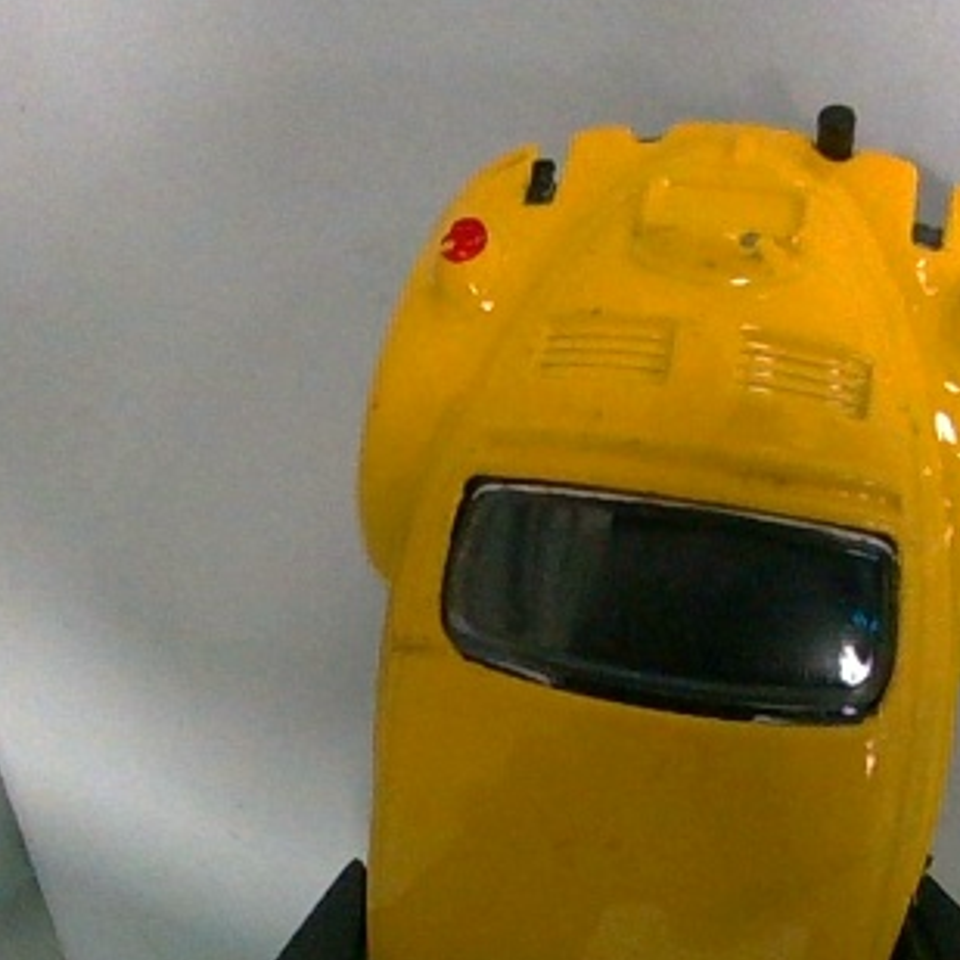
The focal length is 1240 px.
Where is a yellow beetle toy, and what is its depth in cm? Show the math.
Position in the image: (666, 871)
Opposite edges: (391, 598), (952, 734)
Apparent span = sqrt((952 - 391)**2 + (734 - 598)**2) = 577 px
Real span ~ 3.5 cm
Depth = focal length * real span / apparent span = 1240 * 3.5 / 577 = 7.5 cm
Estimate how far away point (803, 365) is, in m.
0.071
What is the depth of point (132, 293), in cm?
12.4
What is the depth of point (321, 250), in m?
0.110
